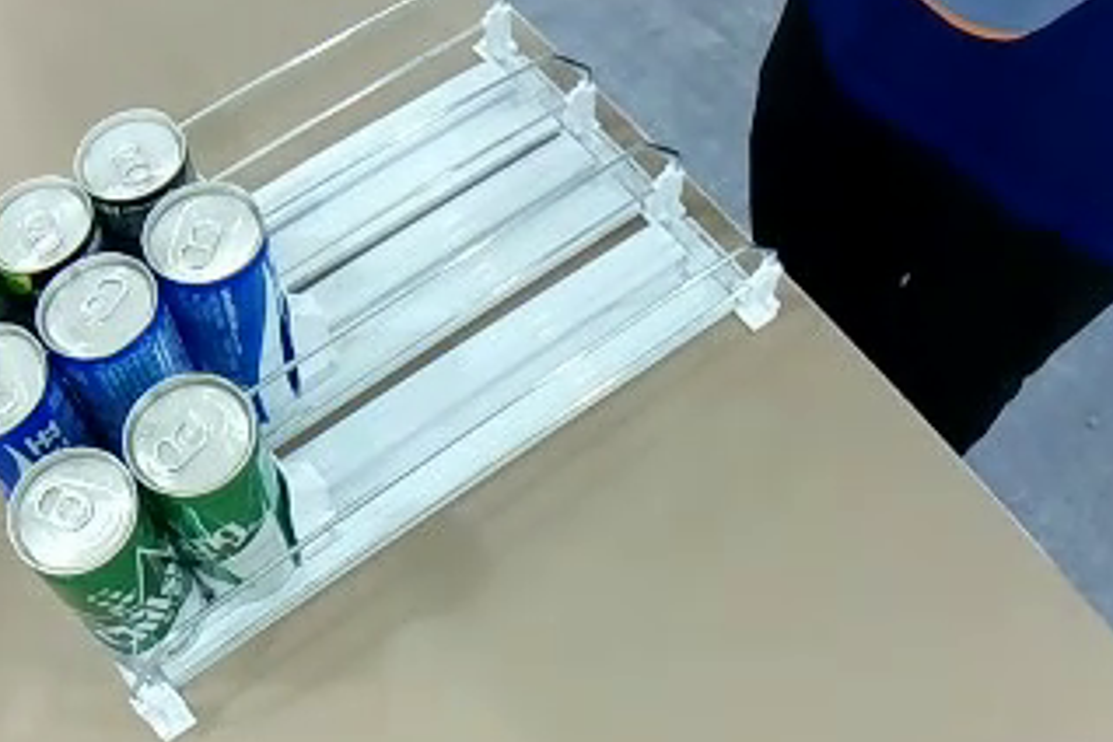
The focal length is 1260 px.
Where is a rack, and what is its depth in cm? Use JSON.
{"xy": [488, 246], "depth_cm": 66.0}
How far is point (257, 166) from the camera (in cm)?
68.7
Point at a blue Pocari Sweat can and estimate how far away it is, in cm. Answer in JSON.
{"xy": [208, 260], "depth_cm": 49.9}
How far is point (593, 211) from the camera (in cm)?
66.8
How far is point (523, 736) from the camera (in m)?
0.56
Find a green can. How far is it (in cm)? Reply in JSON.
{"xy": [75, 523], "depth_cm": 45.1}
